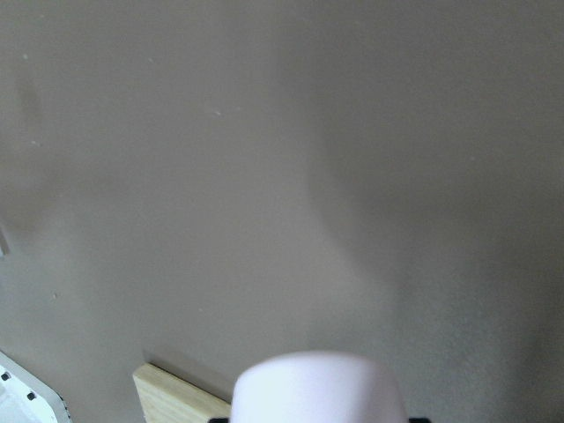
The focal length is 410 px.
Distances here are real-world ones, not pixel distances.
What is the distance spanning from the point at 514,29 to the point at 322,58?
0.07 metres

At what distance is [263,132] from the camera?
204mm

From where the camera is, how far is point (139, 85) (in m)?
0.23

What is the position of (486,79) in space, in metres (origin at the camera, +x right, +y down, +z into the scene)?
(0.073, -0.047, 0.146)

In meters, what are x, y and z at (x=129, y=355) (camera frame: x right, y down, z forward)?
(-0.147, 0.139, 0.388)

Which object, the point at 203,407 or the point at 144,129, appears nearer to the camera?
the point at 144,129

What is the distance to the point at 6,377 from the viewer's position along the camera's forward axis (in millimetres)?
582

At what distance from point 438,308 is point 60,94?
0.27 metres

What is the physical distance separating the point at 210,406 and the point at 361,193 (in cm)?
23.6

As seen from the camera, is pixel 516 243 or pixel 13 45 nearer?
pixel 516 243

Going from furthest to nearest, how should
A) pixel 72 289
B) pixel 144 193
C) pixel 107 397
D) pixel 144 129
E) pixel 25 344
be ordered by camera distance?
pixel 25 344 > pixel 107 397 > pixel 72 289 > pixel 144 193 > pixel 144 129

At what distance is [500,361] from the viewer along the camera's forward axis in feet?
0.62

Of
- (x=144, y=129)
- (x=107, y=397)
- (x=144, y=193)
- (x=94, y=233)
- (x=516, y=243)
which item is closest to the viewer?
(x=516, y=243)

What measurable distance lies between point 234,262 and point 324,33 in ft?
0.47

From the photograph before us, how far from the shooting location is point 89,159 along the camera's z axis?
0.29 metres

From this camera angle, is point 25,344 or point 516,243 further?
point 25,344

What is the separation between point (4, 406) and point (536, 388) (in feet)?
2.33

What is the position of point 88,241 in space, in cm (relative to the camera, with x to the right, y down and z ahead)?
(-16.1, 2.6, 33.6)

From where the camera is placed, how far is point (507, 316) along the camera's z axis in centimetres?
17.9

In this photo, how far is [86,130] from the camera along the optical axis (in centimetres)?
27.4

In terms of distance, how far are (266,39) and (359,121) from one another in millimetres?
55

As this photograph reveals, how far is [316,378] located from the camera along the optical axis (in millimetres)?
124

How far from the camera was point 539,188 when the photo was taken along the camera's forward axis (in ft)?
0.50
